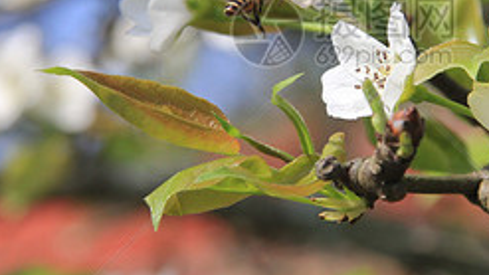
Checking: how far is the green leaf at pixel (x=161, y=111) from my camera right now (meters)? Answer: 0.314
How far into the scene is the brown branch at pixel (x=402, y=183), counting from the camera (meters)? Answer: 0.298
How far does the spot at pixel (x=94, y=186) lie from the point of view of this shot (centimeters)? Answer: 75.9
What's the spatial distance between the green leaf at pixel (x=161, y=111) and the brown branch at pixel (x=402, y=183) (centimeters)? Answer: 5.5
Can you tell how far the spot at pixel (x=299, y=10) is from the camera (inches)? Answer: 13.3
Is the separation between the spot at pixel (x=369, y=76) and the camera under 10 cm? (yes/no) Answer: no
